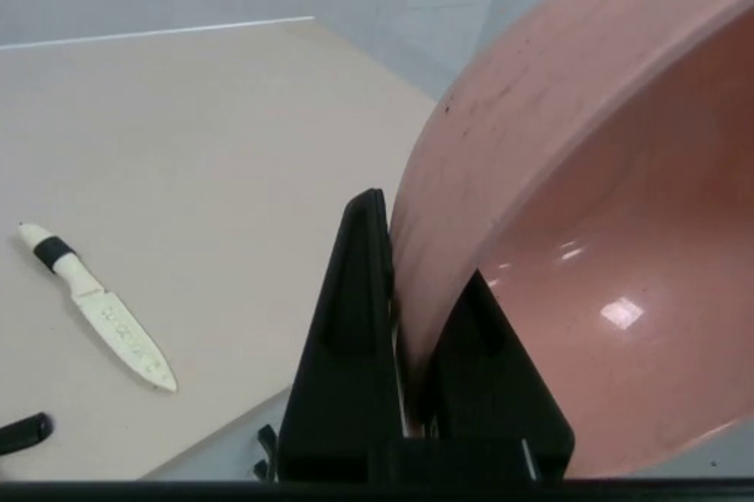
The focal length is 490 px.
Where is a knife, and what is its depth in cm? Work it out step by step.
Position in the image: (94, 316)
Opposite edges: (86, 317), (114, 294)
Span in the image = √((114 − 86)² + (317 − 294)²) = 36 px
True span ≈ 2.5 cm
Depth = focal length × true span / span in the image = 490 × 2.5 / 36 = 34.0 cm
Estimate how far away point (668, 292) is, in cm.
14.7
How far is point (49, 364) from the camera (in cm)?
33.0
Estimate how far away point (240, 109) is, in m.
0.615
